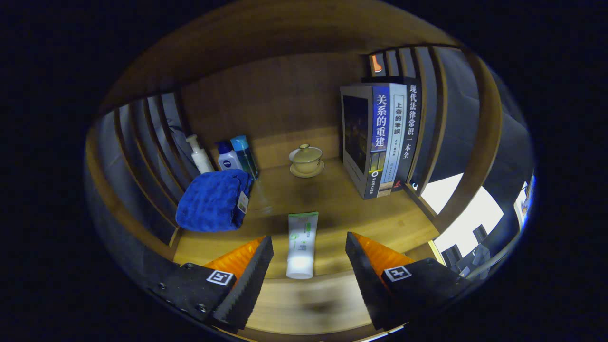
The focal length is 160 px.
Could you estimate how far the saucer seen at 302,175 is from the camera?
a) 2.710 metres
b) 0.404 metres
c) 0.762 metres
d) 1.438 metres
b
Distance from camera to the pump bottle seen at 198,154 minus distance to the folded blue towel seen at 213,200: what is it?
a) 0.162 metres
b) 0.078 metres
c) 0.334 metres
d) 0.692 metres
b
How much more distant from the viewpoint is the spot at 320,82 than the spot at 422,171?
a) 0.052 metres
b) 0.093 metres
b
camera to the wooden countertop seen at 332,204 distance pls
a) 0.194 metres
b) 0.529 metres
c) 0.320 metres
c
